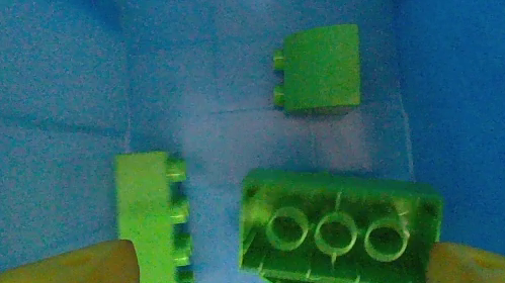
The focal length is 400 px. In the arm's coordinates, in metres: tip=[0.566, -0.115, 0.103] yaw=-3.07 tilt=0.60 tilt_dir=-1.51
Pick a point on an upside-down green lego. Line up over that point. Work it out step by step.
Upside-down green lego: pixel (341, 230)
Spot straight below the gripper: (280, 237)
Gap right in the picture: about 0.020 m
Gap up in the picture: about 0.003 m
Picture right, in the arm's axes = (cos(yaw), sin(yaw)) = (cos(-3.07), sin(-3.07)) = (-0.997, -0.072)
Picture up, in the arm's axes = (-sin(yaw), cos(yaw)) = (0.072, -0.997)
Move = gap right * picture right + gap up * picture up = 0.020 * (-0.997, -0.072) + 0.003 * (0.072, -0.997) = (-0.020, -0.004) m
New position = tip + move = (0.566, -0.115) + (-0.020, -0.004) = (0.546, -0.119) m
Length of the move = sqrt((-0.020)^2 + (-0.004)^2) = 0.02040 m
Lined up before the move (within 0.02 m)? 0.02040 >= 0.02, so no
